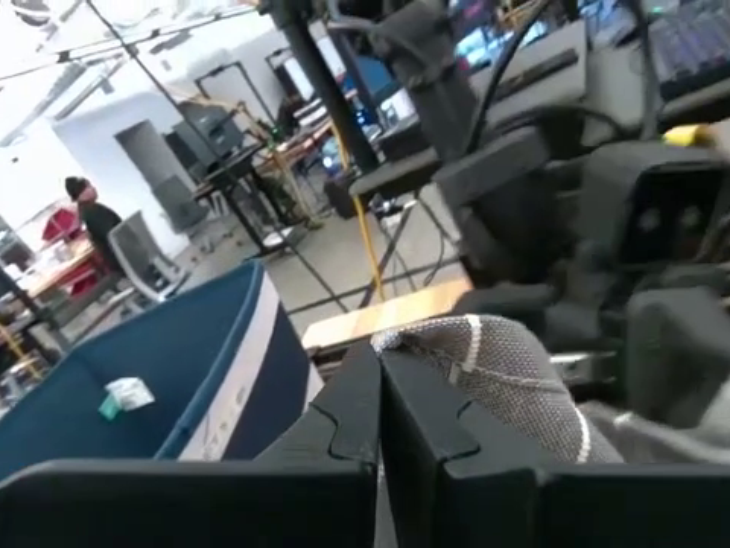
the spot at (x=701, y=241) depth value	0.22m
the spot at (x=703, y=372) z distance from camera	0.17m
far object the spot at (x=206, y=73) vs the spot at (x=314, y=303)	The spot at (x=206, y=73)
